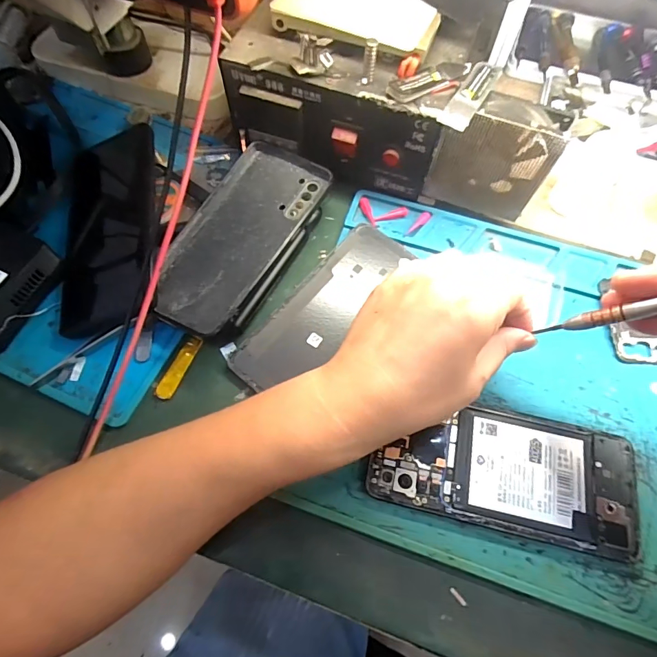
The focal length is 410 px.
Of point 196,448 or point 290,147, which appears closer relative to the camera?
point 196,448

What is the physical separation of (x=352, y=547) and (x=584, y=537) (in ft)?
0.435

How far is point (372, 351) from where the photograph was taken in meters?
0.212

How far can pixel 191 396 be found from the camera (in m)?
0.276

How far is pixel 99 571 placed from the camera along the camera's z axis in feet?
0.613

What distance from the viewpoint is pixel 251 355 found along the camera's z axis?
0.929 feet

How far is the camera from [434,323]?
202 millimetres

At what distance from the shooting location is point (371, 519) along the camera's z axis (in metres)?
0.245

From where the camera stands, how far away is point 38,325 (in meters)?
0.288

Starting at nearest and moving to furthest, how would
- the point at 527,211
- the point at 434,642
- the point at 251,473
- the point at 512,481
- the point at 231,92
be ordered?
the point at 251,473 < the point at 434,642 < the point at 512,481 < the point at 231,92 < the point at 527,211

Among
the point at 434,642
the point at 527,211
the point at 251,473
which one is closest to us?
the point at 251,473

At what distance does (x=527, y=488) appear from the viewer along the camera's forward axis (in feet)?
0.809

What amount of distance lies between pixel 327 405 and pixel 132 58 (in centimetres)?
36.2

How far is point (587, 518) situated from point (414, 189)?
0.253 meters

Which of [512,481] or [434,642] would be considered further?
[512,481]

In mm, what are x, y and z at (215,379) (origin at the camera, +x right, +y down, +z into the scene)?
(-76, 34, 280)

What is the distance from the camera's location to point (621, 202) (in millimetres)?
356

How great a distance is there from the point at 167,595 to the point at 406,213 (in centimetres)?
94.3

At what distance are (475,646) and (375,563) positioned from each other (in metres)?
0.064

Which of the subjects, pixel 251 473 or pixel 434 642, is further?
pixel 434 642

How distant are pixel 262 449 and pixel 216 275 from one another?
0.144 m

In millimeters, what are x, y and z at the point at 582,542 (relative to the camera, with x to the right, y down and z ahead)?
(145, 122, 236)

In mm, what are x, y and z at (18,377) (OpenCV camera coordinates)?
(-202, 32, 270)
